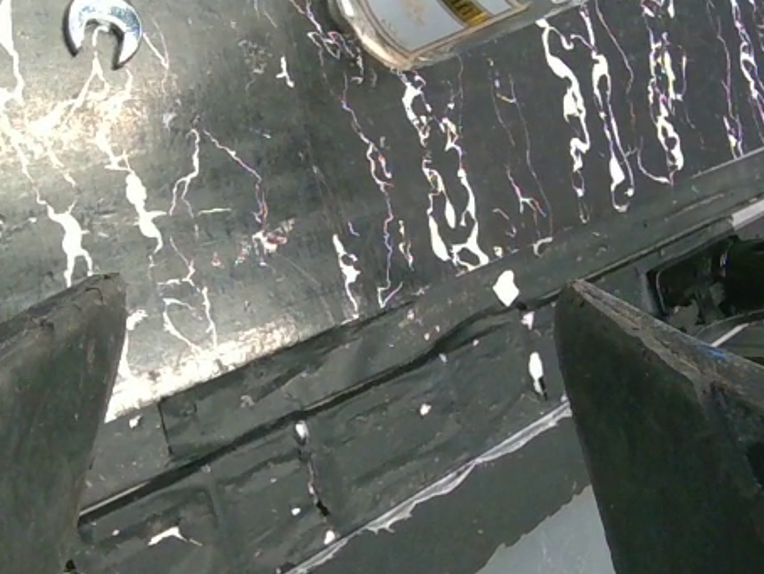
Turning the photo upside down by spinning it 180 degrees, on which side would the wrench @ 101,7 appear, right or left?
right
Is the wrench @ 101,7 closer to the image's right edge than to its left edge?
no
